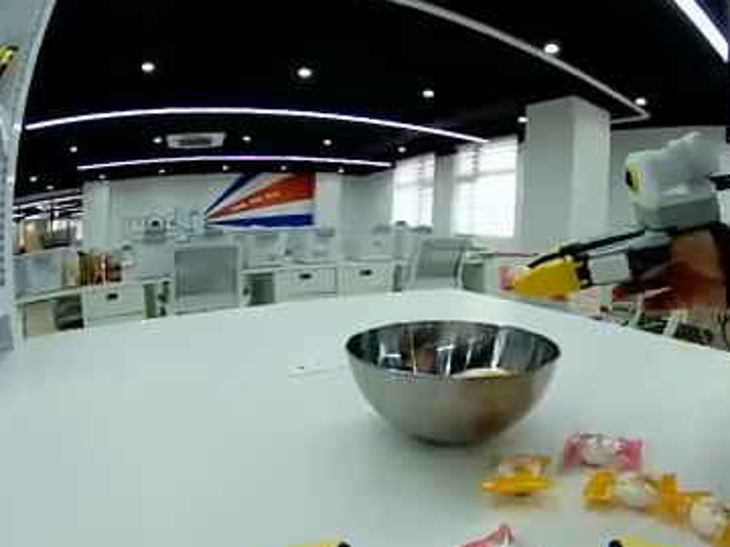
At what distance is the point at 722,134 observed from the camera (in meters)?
3.484

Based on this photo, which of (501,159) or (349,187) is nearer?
(501,159)

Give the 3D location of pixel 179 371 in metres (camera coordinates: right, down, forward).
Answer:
(-0.292, 0.134, 0.603)

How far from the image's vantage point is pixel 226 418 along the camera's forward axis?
44.2cm

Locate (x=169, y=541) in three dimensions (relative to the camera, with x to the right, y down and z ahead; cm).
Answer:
(-15.0, 17.0, 23.2)

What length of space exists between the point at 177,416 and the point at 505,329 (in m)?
0.389

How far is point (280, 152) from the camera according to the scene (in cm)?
689.5

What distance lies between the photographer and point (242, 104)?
4844mm

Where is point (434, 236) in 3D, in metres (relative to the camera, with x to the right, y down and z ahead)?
(0.478, -0.262, 2.950)

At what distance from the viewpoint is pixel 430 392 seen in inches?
11.88

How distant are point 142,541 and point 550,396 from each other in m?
0.460

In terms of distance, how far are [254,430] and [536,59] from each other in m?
4.372

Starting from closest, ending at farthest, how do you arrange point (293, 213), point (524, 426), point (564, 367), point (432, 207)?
point (524, 426) → point (564, 367) → point (432, 207) → point (293, 213)

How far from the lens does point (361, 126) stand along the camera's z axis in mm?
6278

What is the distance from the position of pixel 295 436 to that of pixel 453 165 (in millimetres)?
6315

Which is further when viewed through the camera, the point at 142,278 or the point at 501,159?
the point at 501,159

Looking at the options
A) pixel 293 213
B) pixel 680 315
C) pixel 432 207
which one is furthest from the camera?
pixel 293 213

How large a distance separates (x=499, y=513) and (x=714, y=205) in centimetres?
29.2

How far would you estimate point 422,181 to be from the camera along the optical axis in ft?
21.370

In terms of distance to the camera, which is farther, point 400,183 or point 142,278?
point 400,183

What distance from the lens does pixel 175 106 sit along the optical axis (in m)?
4.506

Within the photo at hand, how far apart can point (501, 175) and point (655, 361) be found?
553.4cm

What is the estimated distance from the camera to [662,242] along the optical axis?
264mm
